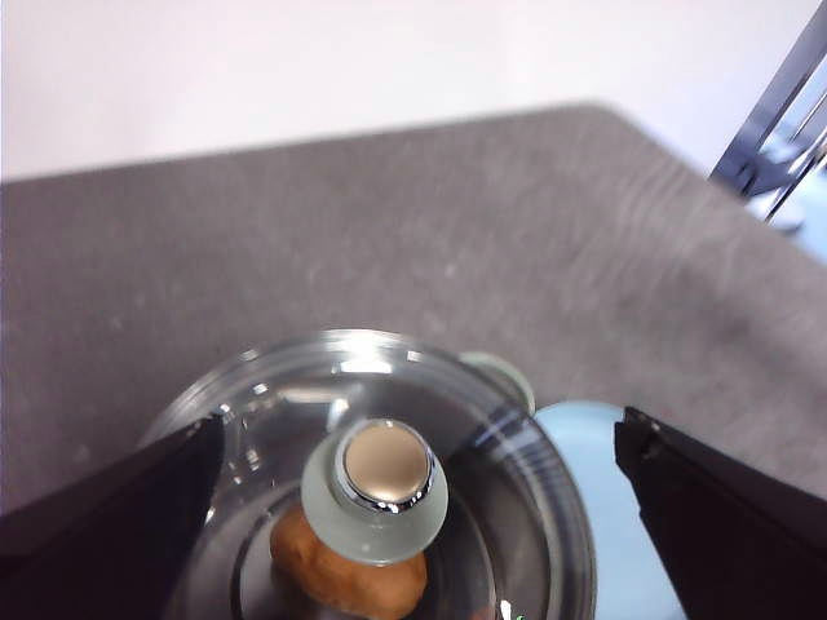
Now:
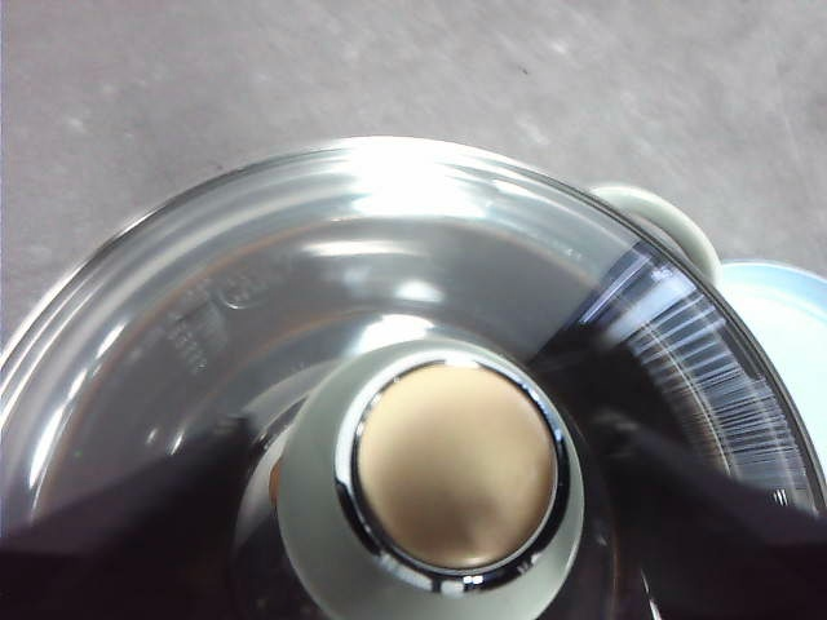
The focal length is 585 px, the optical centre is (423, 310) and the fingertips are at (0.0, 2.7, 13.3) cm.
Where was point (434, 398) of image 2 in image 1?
[375, 438]
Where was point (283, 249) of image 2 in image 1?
[279, 395]
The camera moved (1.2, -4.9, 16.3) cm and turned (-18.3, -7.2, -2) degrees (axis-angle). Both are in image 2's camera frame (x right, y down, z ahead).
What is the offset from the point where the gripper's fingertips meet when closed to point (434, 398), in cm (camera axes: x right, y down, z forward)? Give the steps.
In image 1: (375, 438)
Lens distortion: small
With the camera's turn undone = (375, 438) rotated by (18.3, 7.2, 2) degrees = (448, 248)
Disparity in y = 248 - 398 = -150 px
Pixels from centre = 248 - 310 = -62 px
Depth = (focal length * move down - pixels from centre * move ahead) / disparity = (585 * (-4.9) - (-62) * 16.3) / (-150) = (-2866.5 - (-1010.6)) / (-150) = -1855.9 / (-150) = 12.4 cm
Right of the camera = (x - centre x) * depth / focal length = (434 - 423) * 12.4 / 585 = 0.2 cm
Down from the camera = (y - centre y) * depth / focal length = (398 - 310) * 12.4 / 585 = 1.9 cm
From the fingertips = (right, down, depth) - fingertips = (0.2, 1.9, 12.4) - (0.0, 2.7, 13.3) = (0.2, -0.8, -0.9) cm
Is that point where the fingertips would close? maybe
